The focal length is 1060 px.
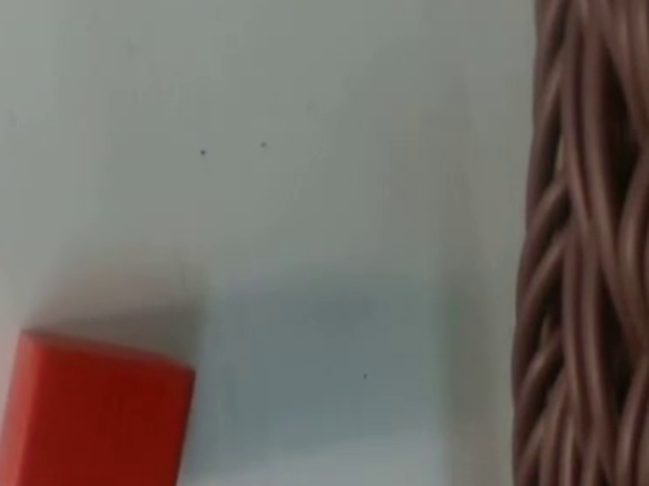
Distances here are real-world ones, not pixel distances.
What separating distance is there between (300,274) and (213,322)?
0.070ft

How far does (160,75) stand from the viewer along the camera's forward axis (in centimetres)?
21.0

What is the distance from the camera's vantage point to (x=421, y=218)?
0.766ft

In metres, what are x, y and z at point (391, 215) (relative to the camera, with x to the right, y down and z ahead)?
(0.014, -0.006, 0.231)

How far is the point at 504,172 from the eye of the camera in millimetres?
242

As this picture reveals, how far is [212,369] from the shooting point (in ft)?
0.703

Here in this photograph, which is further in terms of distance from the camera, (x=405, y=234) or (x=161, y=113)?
(x=405, y=234)

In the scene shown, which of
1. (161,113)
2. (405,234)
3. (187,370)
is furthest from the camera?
(405,234)

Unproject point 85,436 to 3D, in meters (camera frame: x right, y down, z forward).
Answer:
(-0.042, 0.034, 0.182)

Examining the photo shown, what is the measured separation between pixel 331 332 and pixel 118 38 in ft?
0.242

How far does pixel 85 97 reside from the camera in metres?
0.205

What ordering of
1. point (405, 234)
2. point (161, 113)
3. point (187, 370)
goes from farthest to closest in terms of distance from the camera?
point (405, 234) > point (161, 113) > point (187, 370)

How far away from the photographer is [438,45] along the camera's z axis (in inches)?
9.26

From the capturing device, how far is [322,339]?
0.224m

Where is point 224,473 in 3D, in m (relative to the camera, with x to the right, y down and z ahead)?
(-0.021, 0.047, 0.215)

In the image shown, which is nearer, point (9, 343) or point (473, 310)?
point (9, 343)

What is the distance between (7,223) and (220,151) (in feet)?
0.147

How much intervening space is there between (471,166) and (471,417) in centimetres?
5.6

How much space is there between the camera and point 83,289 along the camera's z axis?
20.4 centimetres

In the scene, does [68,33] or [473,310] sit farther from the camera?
[473,310]

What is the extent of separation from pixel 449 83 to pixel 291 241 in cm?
5.0

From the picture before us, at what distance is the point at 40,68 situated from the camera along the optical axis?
0.201 meters

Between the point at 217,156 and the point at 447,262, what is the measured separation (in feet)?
0.188
